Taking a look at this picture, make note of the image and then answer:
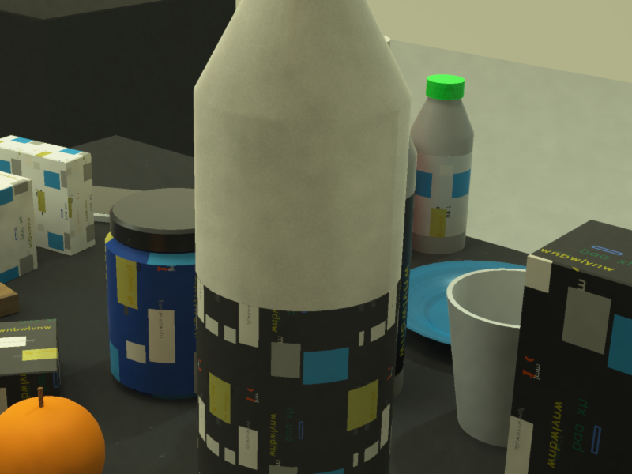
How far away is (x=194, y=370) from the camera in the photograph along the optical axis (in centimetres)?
67.3

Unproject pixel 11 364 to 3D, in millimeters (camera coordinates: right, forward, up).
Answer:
(-176, 653, -74)

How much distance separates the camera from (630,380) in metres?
0.485

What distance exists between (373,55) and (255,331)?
0.387 feet

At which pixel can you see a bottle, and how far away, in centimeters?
[442,167], 88.5 centimeters

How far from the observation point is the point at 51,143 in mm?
2568

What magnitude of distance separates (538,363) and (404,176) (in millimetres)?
120

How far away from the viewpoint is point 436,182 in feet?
2.919

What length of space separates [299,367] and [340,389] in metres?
0.021

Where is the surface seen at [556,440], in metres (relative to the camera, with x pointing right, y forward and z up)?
(0.111, 0.518, -0.094)

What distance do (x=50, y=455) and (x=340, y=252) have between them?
0.202 metres

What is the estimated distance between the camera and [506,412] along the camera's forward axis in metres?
0.631

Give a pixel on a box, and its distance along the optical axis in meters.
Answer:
(54, 191), 0.873 meters

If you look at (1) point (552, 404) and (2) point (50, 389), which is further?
(2) point (50, 389)

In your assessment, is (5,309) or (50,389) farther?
(5,309)

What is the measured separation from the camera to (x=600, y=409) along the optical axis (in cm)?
49.9

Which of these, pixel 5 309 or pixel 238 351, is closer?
pixel 238 351

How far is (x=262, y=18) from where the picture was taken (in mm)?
423

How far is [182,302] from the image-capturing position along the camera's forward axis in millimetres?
654
